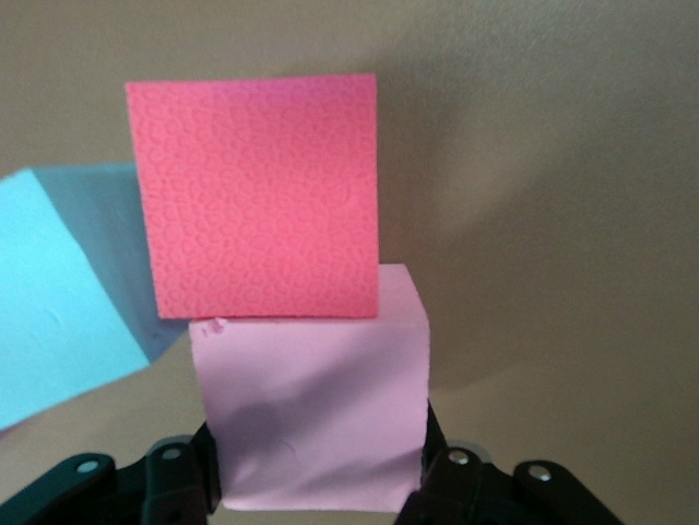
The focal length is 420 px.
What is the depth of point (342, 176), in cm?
10.2
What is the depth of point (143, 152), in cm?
10.3
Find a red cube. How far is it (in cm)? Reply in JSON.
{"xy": [256, 197], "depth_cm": 10.4}
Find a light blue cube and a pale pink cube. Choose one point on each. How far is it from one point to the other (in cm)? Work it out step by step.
Light blue cube: pixel (56, 295), depth ≈ 11.4 cm
Pale pink cube: pixel (317, 421), depth ≈ 12.1 cm
Difference in the image plane ≈ 7.9 cm
Depth difference = 12.1 − 11.4 = 0.7 cm
Total distance = √(difference in the image plane² + depth difference²) = √(7.9² + 0.7²) = 7.9 cm
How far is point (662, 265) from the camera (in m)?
0.17
